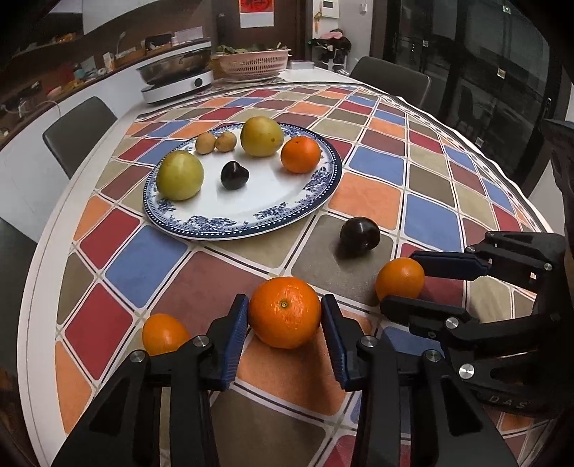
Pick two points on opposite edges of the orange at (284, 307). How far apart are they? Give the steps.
True span: about 3.9 cm
Edges: (282, 349), (287, 276)
Span in the image = sqrt((287 - 282)^2 + (349 - 276)^2) = 73 px
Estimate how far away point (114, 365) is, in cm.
10.6
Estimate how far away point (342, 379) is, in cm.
6.7
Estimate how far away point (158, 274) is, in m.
0.154
